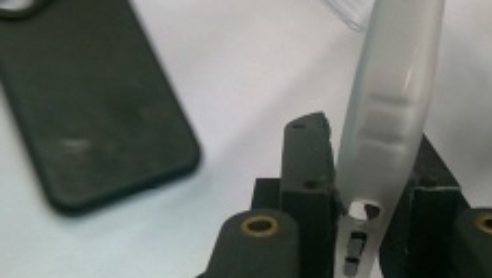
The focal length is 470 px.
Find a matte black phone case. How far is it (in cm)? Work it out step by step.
Pixel: (96, 109)
Edge pixels: (1, 75), (138, 19)
Size in the image = sqrt((138 - 1)^2 + (75 - 19)^2) = 148 px
True size ≈ 7.3 cm
Depth = focal length * true size / size in the image = 470 * 7.3 / 148 = 23.2 cm
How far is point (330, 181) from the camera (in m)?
0.083
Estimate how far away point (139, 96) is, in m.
0.242
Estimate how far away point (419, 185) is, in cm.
7.8
